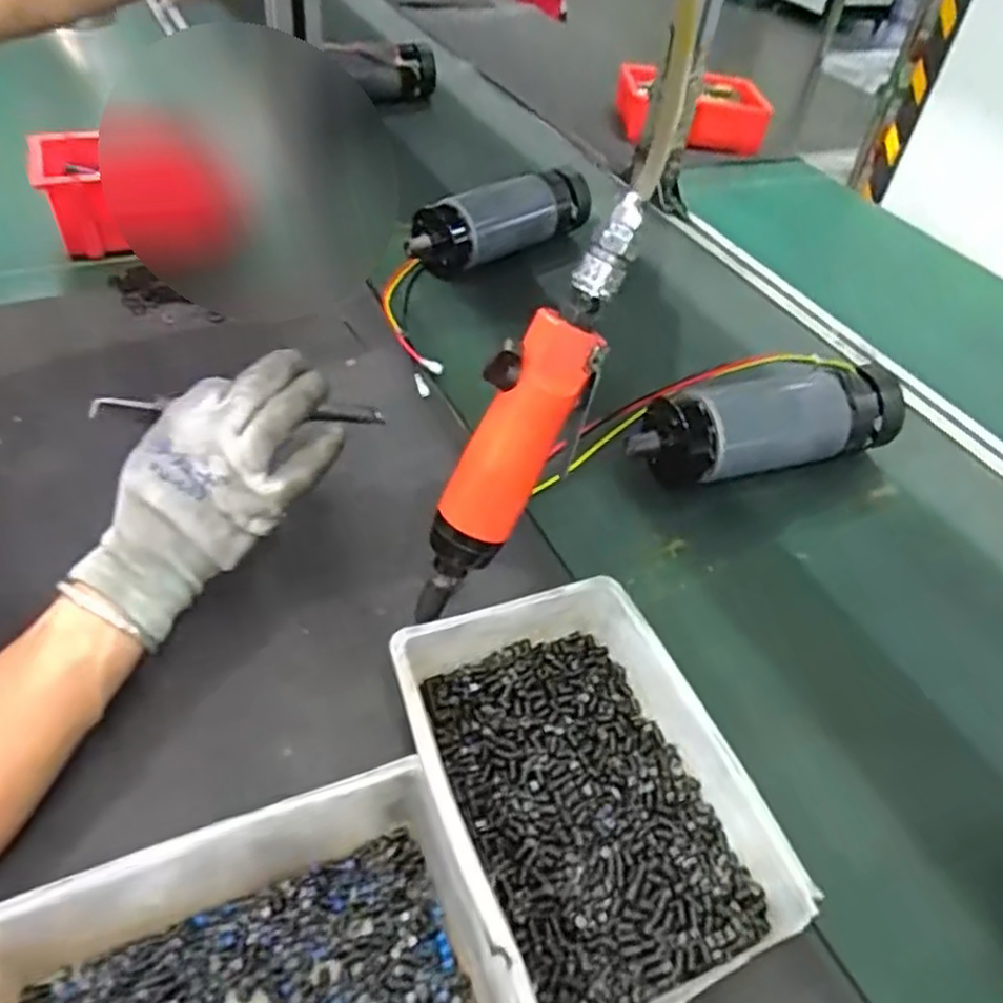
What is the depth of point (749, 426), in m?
0.594
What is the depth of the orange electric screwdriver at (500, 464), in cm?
41.2
